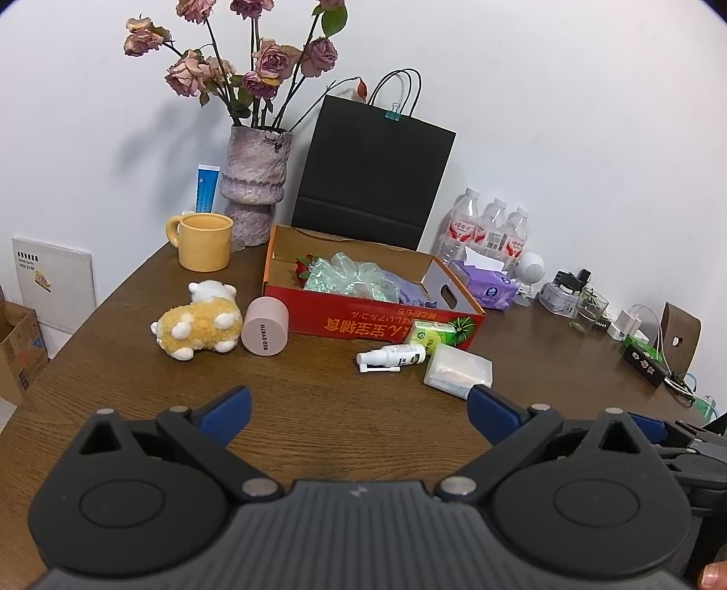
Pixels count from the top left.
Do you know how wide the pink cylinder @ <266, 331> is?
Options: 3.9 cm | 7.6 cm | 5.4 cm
5.4 cm
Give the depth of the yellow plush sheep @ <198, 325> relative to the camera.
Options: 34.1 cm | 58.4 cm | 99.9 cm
34.1 cm
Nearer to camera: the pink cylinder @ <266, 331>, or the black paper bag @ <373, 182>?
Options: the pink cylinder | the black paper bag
the pink cylinder
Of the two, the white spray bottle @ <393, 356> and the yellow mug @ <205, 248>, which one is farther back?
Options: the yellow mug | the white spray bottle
the yellow mug
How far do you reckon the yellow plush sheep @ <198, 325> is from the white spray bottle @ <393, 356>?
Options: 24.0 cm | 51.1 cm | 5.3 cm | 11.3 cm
24.0 cm
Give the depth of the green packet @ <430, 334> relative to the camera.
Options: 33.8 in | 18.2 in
18.2 in
